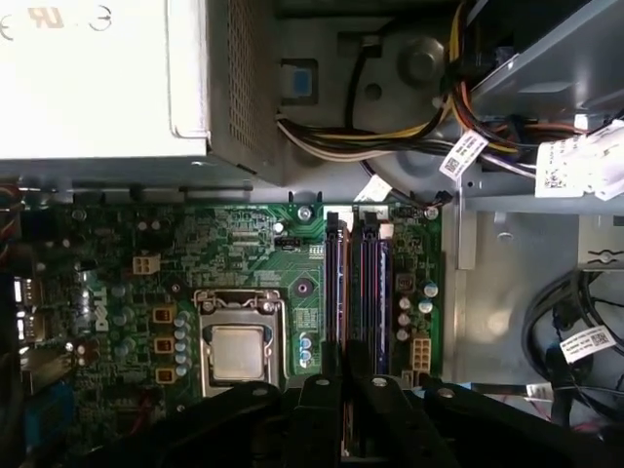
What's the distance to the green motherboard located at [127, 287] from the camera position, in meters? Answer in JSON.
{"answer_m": 0.226}

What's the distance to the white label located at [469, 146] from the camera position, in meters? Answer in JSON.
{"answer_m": 0.190}

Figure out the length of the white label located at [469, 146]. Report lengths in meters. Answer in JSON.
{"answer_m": 0.024}

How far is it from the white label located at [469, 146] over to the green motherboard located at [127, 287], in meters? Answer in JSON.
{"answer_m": 0.204}

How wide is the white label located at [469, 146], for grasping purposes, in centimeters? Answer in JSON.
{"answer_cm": 1.2}

